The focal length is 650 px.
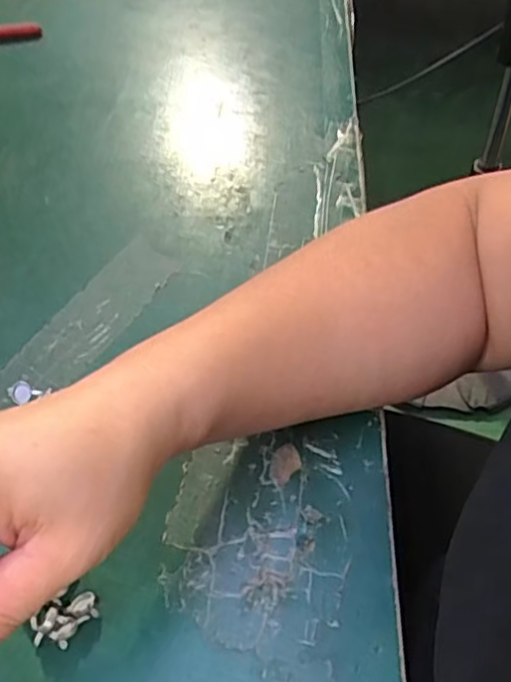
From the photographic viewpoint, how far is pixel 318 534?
290 millimetres

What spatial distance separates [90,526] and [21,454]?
1.30 inches

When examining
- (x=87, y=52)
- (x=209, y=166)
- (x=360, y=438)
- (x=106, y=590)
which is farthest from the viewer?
(x=87, y=52)

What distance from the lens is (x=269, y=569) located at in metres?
0.282

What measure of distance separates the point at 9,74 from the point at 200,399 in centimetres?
42.1

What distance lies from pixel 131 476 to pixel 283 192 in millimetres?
265

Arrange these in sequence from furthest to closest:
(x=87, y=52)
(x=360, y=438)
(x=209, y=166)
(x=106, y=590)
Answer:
(x=87, y=52)
(x=209, y=166)
(x=360, y=438)
(x=106, y=590)

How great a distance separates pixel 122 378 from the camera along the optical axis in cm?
23.7

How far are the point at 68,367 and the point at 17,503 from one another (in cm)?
16.7

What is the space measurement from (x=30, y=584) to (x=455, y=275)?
0.221m

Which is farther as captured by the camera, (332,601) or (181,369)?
(332,601)

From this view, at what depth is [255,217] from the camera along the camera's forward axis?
0.419 metres

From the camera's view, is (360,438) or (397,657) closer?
(397,657)

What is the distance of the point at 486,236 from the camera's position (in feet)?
0.993

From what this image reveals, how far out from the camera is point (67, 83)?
1.733ft

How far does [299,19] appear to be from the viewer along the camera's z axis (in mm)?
558

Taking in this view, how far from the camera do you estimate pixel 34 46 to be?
22.06 inches

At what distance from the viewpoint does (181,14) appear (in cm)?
57.4

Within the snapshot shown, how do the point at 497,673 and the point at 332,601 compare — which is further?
the point at 332,601

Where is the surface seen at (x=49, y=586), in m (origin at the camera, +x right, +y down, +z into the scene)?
(-0.067, 0.080, 0.207)

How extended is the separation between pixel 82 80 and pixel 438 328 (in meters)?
0.381

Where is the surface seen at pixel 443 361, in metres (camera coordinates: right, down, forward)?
(0.088, 0.010, 0.304)

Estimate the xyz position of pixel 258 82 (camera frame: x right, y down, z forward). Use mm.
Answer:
(3, -202, 513)
